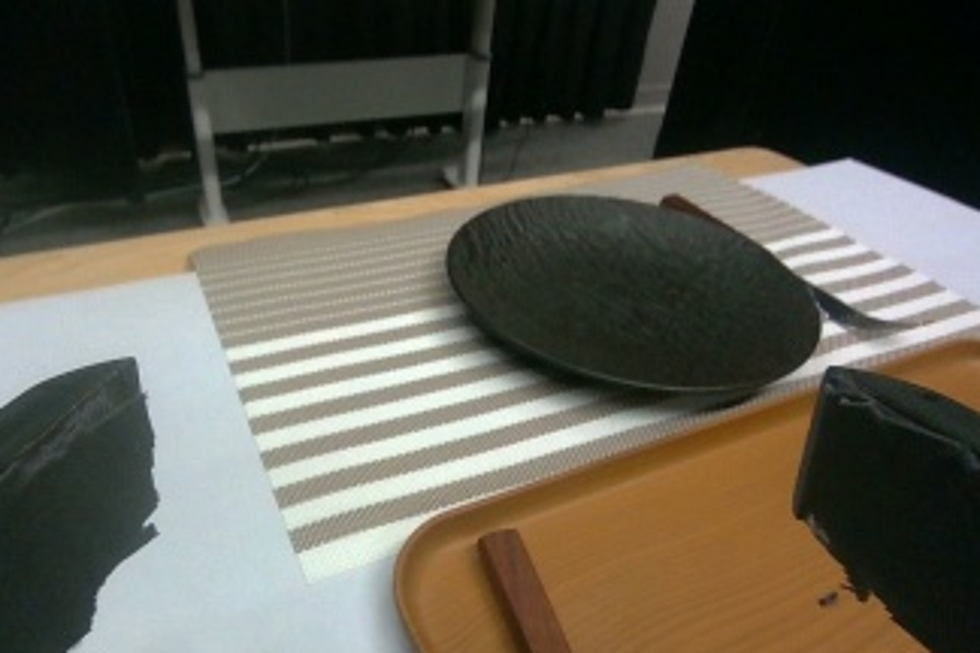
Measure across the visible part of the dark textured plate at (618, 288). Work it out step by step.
Physical size ≈ 20.1 cm
Edges: (449, 258), (817, 331)
Size in pixels = √((817 - 449)² + (331 - 258)²) = 375 px
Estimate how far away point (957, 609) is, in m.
0.068
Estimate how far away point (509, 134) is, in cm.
243.4
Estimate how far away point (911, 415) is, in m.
0.073
